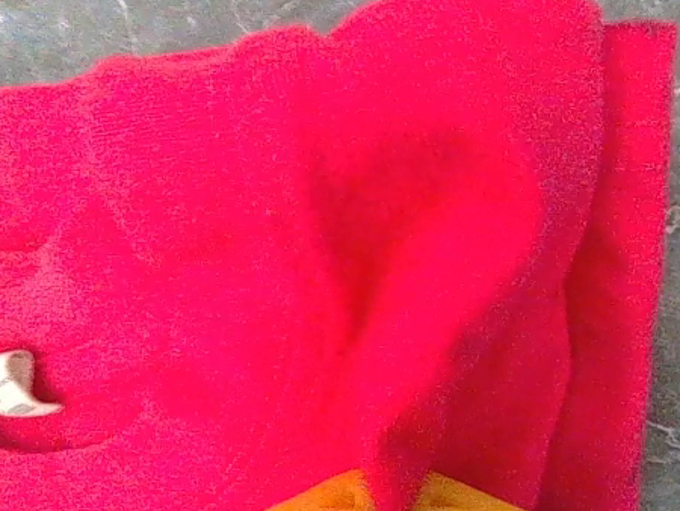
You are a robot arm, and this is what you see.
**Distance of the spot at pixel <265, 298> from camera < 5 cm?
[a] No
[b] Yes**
[a] No

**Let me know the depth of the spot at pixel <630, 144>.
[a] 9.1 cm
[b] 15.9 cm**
[a] 9.1 cm

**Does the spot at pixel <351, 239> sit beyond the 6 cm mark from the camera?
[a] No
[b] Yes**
[b] Yes

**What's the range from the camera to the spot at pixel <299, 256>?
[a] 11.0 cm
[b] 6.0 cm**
[a] 11.0 cm

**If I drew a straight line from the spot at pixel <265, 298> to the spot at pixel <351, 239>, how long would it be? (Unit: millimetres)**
21 mm

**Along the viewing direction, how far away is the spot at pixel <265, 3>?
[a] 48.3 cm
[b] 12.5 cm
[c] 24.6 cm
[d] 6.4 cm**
[b] 12.5 cm

